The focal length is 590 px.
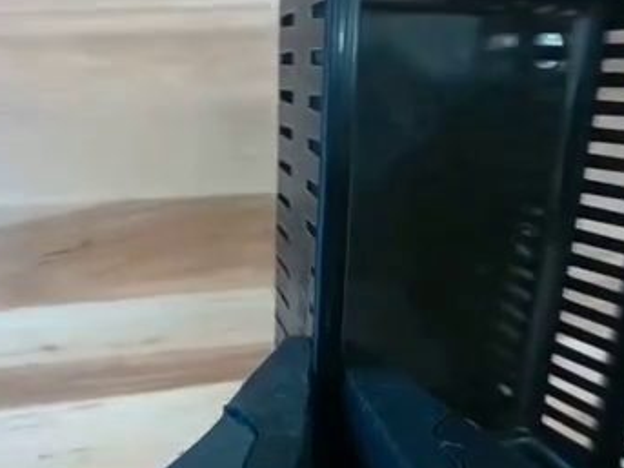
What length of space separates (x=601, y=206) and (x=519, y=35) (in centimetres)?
6.5

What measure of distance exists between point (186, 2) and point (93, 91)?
57 millimetres

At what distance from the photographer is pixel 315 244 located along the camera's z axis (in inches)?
3.81

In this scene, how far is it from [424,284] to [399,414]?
0.128 metres

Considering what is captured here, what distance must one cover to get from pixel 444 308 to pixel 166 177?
0.447 feet

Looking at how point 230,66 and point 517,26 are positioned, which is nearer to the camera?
point 517,26

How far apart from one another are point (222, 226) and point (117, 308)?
61 millimetres

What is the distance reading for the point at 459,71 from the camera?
0.189 m

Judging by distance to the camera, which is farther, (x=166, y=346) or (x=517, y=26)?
(x=166, y=346)

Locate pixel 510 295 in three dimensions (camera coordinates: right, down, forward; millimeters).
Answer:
(69, 22, 210)

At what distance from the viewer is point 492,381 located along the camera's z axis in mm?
213

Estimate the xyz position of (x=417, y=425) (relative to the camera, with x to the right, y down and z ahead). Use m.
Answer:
(0.013, 0.023, 0.071)

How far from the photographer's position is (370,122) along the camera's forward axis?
183 millimetres

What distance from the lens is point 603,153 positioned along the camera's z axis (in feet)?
0.679

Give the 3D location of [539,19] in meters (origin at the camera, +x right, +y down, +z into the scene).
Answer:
(0.072, -0.068, 0.195)

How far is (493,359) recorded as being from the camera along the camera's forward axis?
0.212 meters

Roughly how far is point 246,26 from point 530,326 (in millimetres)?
176

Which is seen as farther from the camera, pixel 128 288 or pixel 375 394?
pixel 128 288

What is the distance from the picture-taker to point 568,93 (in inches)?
8.01

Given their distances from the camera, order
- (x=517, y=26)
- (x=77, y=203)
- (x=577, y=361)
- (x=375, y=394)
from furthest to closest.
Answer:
(x=77, y=203), (x=577, y=361), (x=517, y=26), (x=375, y=394)

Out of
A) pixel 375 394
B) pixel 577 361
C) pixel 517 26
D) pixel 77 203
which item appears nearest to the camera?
pixel 375 394

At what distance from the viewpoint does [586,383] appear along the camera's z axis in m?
0.210

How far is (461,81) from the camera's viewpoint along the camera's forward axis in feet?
0.623
